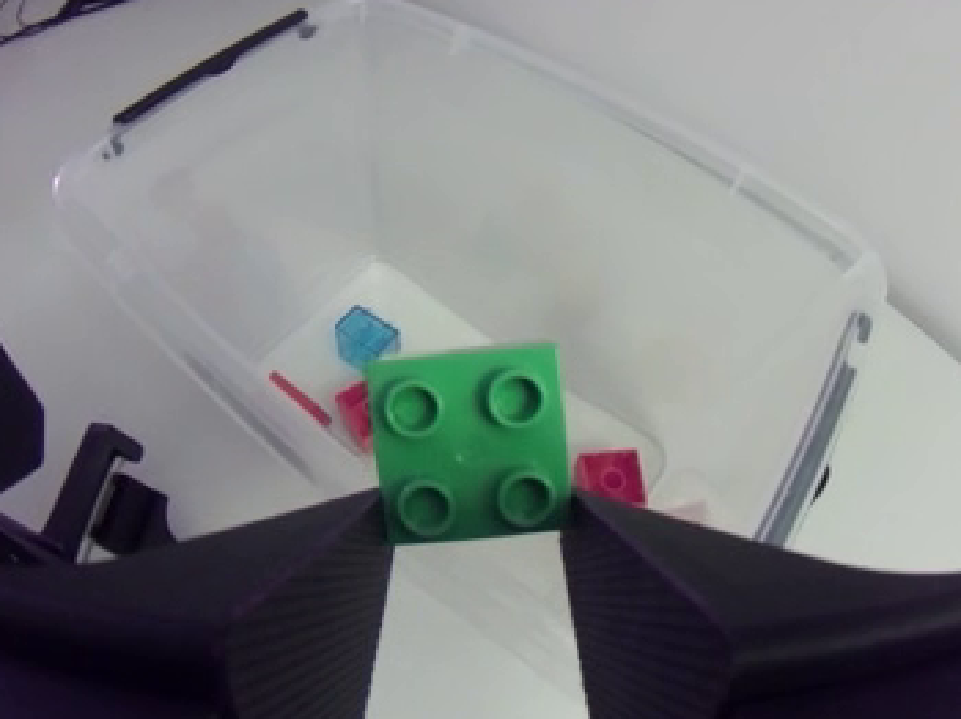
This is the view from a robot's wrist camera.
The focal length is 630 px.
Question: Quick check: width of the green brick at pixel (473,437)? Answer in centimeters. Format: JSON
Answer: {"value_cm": 3.2}

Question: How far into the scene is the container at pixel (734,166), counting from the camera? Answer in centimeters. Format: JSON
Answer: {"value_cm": 22.3}

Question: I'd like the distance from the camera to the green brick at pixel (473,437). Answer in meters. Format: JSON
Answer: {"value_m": 0.102}

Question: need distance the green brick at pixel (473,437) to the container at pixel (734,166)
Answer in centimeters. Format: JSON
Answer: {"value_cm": 17.7}

